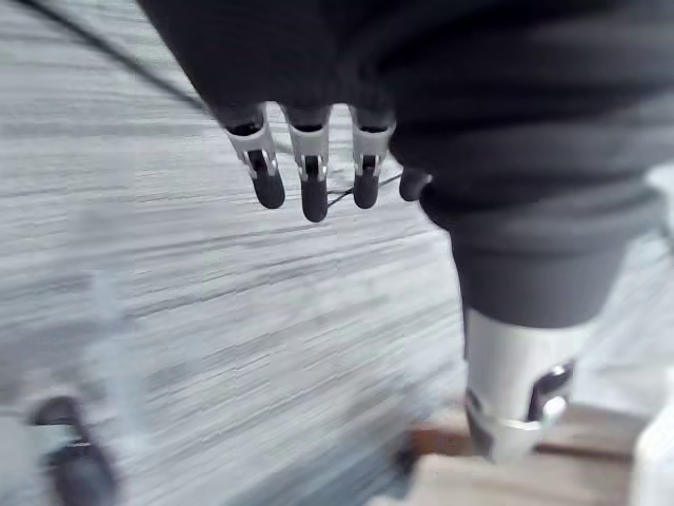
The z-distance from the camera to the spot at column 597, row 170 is 66 millimeters.
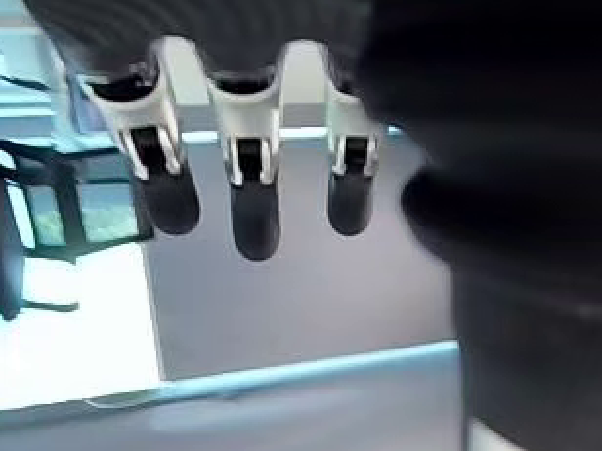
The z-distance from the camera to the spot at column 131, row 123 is 142 millimeters.
